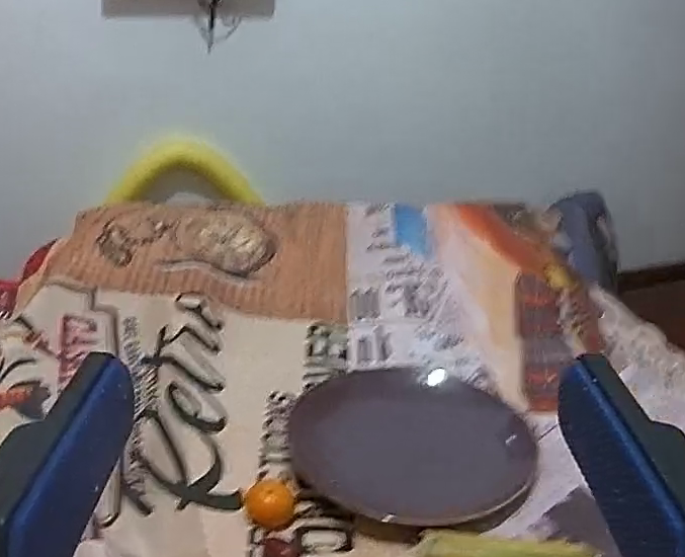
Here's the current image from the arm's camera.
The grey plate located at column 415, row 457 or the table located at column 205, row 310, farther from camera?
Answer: the table
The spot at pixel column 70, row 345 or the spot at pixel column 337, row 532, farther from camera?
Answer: the spot at pixel column 70, row 345
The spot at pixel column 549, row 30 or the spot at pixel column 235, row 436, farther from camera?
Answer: the spot at pixel column 549, row 30
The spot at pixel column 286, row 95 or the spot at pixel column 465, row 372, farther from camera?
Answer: the spot at pixel column 286, row 95
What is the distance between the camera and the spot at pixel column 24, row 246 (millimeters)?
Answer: around 1471 mm
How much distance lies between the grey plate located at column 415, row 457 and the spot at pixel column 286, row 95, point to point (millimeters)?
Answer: around 1184 mm
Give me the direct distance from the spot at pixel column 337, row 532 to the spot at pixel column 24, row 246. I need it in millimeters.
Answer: around 1368 mm
